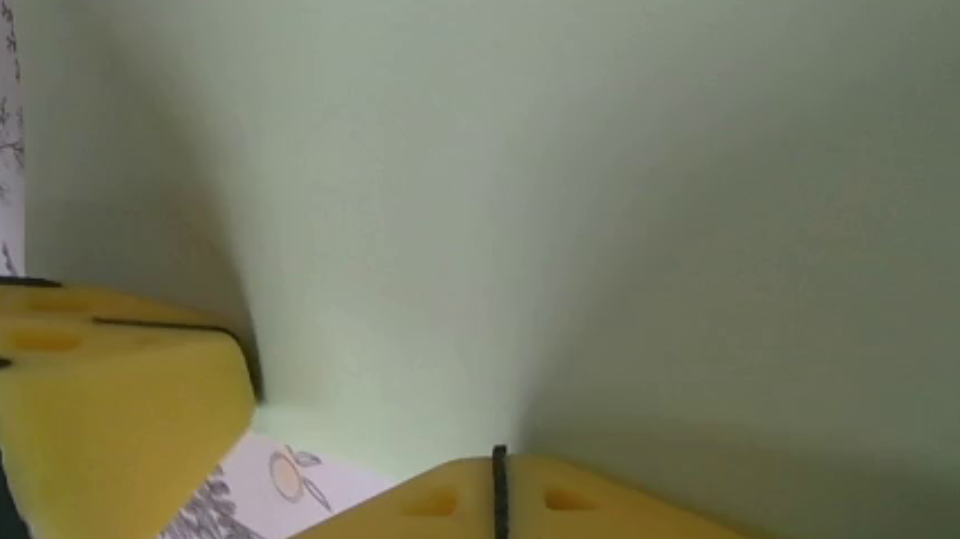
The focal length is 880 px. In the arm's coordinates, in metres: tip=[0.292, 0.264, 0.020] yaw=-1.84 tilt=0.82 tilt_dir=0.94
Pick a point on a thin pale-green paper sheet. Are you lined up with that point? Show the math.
Thin pale-green paper sheet: pixel (614, 32)
Where the gripper would land if it went straight down: (546, 473)
Offset right in the picture ≈ 0.009 m
Offset up in the picture ≈ 0.049 m
Picture right, in the arm's axes = (cos(yaw), sin(yaw)) = (cos(-1.84), sin(-1.84)) = (-0.266, -0.964)
Picture up, in the arm's axes = (-sin(yaw), cos(yaw)) = (0.964, -0.266)
Move = offset right · picture right + offset up · picture up = 0.009 · (-0.266, -0.964) + 0.049 · (0.964, -0.266) = (0.045, -0.022) m
Goal = tip + move = (0.292, 0.264) + (0.045, -0.022) = (0.337, 0.242) m
Length of the move = √(0.045² + (-0.022)²) = 0.050 m
Lined up (within 0.02 m)? 0.050 ≥ 0.02, so no
